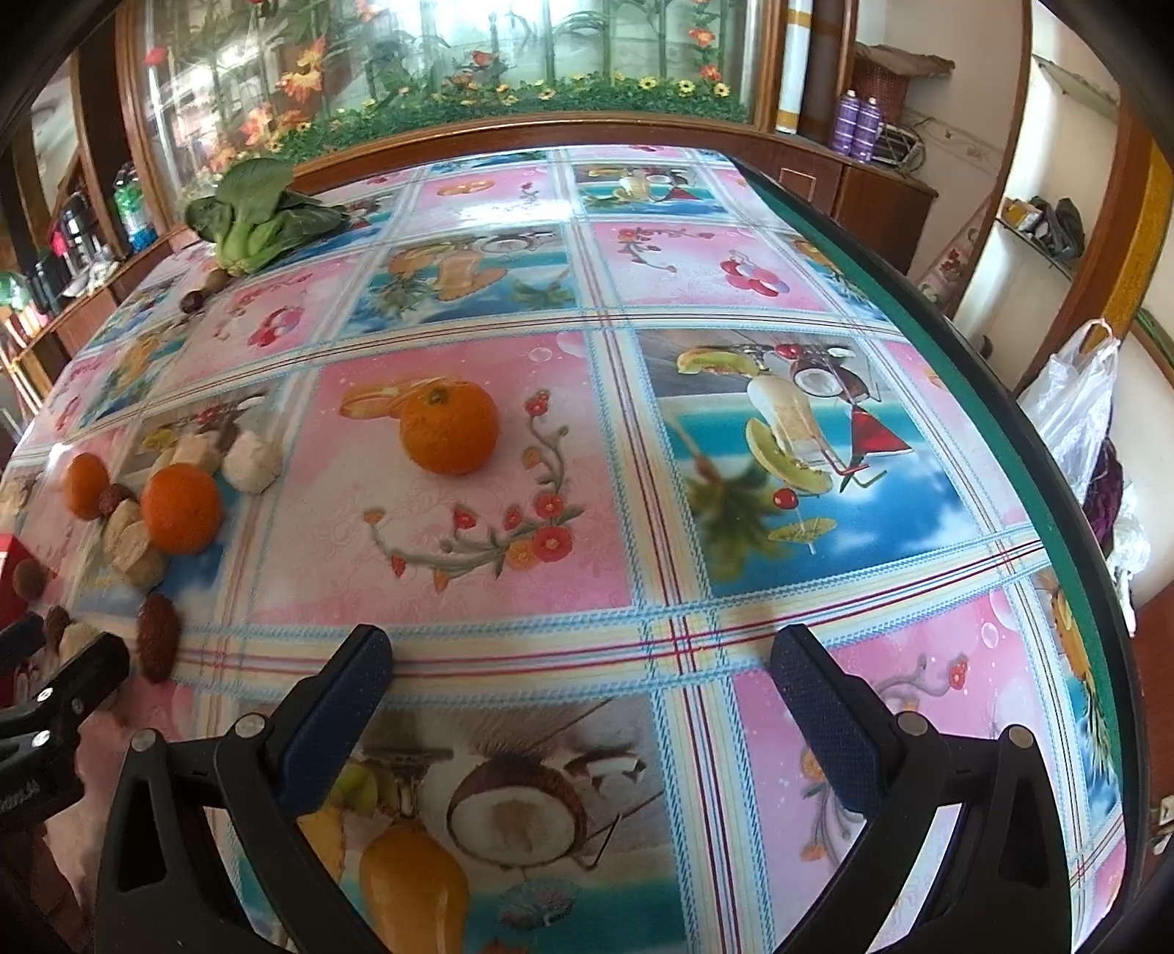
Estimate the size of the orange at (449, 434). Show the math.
Actual span ≈ 2.8 cm
Endpoints: (449, 379), (449, 475)
Span in pixels = 475 - 379 = 96 px
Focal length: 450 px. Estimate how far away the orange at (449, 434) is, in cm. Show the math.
Depth = focal length · actual span / span in pixels = 450 · 2.8 / 96 = 13.1 cm
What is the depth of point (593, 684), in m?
0.103
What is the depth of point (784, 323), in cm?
19.5
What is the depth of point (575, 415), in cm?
15.5
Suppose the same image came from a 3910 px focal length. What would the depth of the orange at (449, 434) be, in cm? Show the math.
Depth = focal length · actual span / span in pixels = 3910 · 2.8 / 96 = 114.0 cm
